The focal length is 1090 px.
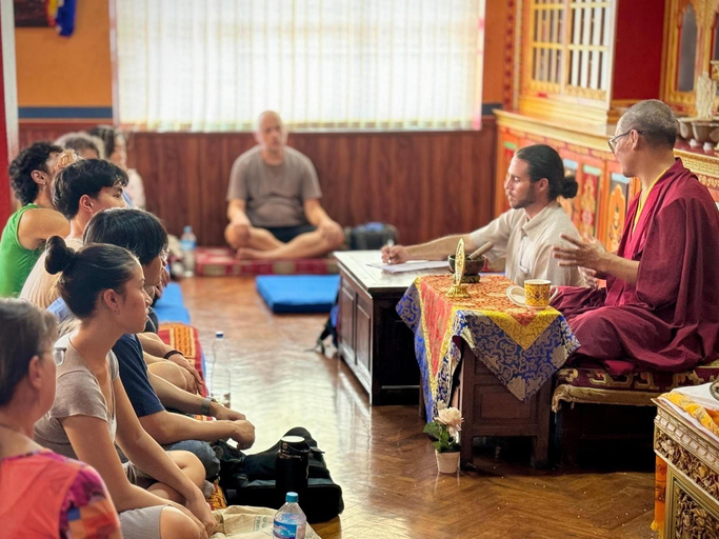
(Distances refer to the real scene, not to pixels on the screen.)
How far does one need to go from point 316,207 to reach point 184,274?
1.07m

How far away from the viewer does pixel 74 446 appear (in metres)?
2.49

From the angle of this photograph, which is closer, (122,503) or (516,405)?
(122,503)

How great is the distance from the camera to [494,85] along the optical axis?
8.43 metres

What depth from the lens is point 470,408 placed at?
13.1ft

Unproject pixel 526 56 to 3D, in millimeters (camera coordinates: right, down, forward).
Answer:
(1267, -1614, 8229)

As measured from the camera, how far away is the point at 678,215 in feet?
13.2

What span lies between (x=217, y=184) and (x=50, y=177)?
407 cm

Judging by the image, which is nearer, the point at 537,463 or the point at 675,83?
the point at 537,463

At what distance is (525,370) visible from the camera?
3910 mm

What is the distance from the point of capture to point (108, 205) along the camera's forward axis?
12.2 feet

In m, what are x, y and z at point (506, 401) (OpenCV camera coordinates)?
(0.54, 0.49, 4.00)

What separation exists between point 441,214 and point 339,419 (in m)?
4.16

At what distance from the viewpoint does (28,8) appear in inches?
308

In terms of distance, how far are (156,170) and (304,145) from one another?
1137 millimetres

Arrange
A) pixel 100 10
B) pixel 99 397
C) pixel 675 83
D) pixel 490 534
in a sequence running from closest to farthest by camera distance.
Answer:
pixel 99 397, pixel 490 534, pixel 675 83, pixel 100 10

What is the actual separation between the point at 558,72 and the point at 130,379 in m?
5.28

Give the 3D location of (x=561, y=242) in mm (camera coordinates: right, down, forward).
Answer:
(836, -111, 4491)

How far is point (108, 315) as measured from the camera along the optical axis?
2583 mm

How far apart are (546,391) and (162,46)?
5.08 m

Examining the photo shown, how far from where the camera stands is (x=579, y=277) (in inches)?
181

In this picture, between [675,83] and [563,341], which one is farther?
[675,83]

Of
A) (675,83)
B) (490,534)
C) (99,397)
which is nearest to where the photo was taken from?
(99,397)
